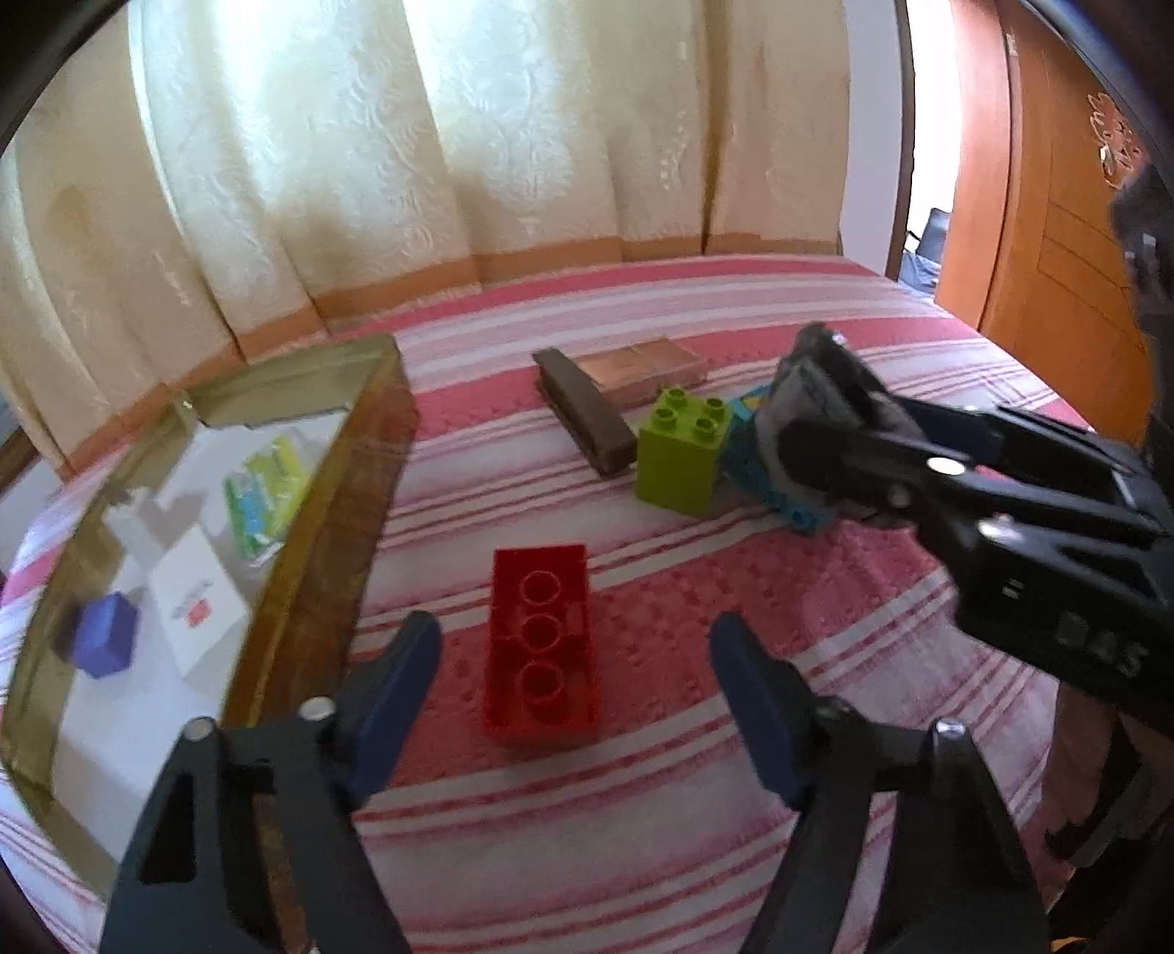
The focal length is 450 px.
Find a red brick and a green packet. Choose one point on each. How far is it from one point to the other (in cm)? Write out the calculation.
Red brick: pixel (544, 643), depth ≈ 13.1 cm
Green packet: pixel (264, 492), depth ≈ 16.4 cm
Offset across the image ≈ 13.5 cm
Depth offset = 16.4 − 13.1 = 3.3 cm
Total distance = √(offset across the image² + depth offset²) = √(13.5² + 3.3²) = 13.9 cm
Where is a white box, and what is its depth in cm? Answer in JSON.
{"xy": [197, 610], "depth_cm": 12.2}
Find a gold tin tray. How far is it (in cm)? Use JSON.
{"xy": [323, 514], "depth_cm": 13.9}
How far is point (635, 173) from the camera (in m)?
0.361
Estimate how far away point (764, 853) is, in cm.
9.0
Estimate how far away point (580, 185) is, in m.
0.346
